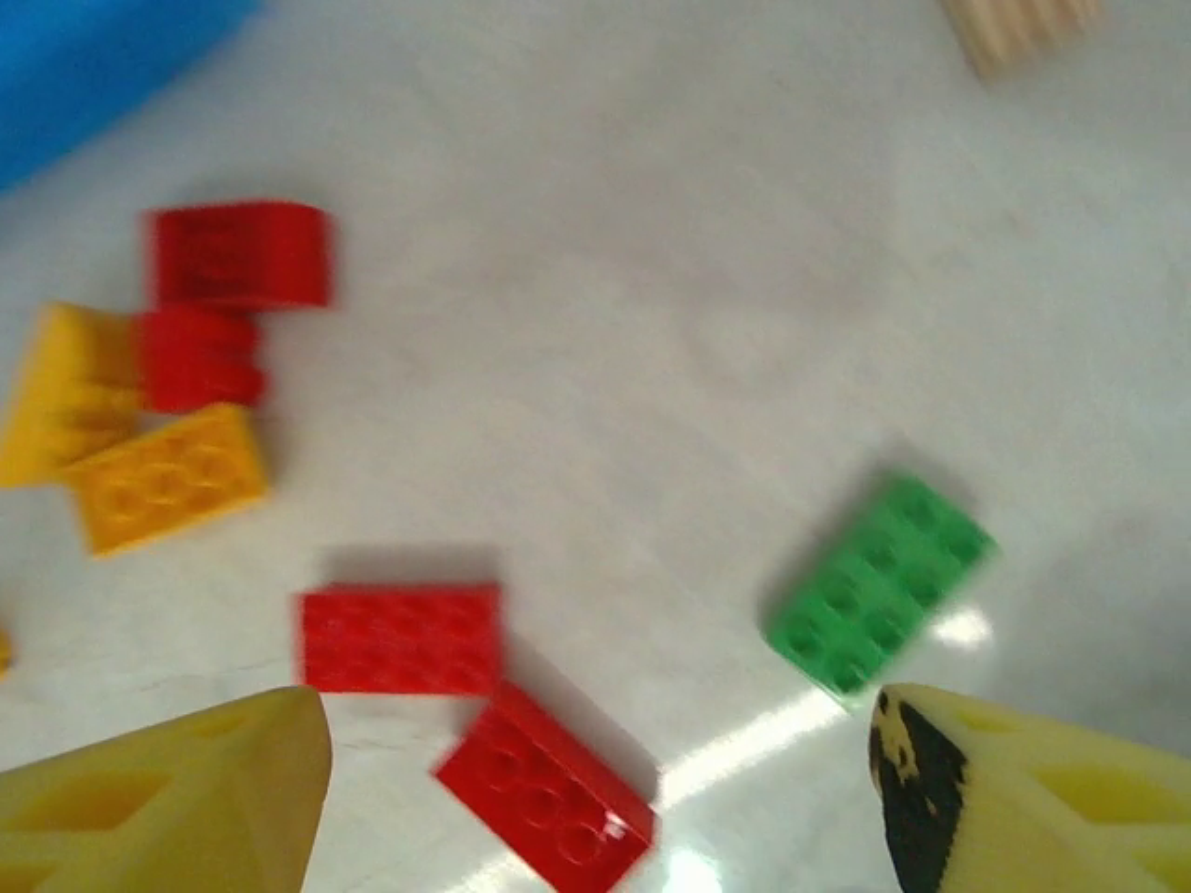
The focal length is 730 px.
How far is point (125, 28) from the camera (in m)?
0.212
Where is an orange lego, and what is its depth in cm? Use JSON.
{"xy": [188, 473], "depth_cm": 23.3}
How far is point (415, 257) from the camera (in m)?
0.242
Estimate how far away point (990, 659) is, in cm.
21.9
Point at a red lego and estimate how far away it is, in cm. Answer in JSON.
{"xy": [531, 782], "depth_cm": 21.8}
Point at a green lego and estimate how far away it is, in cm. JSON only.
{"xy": [842, 622], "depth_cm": 20.6}
